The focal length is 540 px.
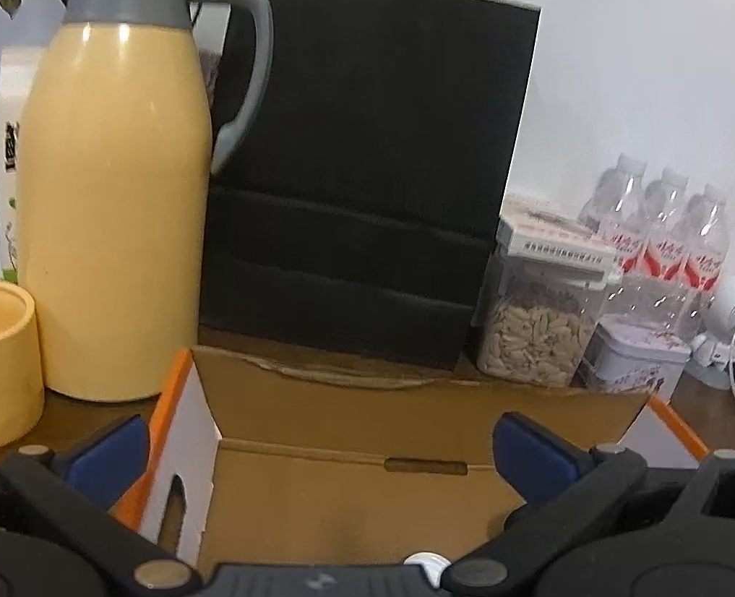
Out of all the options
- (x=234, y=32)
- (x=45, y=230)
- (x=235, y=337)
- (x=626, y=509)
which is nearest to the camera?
(x=626, y=509)

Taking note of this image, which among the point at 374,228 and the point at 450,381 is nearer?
the point at 450,381

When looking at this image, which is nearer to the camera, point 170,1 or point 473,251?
point 170,1

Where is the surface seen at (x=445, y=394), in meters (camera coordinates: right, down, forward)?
(0.048, 0.059, 0.328)

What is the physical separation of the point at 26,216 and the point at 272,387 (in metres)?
0.193

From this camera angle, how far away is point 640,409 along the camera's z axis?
35.8cm

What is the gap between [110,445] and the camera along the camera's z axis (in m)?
0.111

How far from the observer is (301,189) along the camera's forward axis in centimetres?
44.1

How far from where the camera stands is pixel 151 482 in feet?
0.661

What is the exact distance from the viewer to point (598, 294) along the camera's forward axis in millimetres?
447

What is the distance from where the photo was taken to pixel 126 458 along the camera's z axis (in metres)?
0.118

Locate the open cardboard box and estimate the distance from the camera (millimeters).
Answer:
(398, 400), 326 millimeters

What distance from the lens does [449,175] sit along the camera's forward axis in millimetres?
430

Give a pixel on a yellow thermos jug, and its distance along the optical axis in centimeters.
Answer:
(117,207), 29.4 centimeters

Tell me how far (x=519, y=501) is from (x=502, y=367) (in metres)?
0.169

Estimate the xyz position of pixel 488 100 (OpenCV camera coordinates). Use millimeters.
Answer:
(99, -157, 405)

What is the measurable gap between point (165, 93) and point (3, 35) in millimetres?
391

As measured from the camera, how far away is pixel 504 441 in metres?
0.135

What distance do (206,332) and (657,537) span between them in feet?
1.466
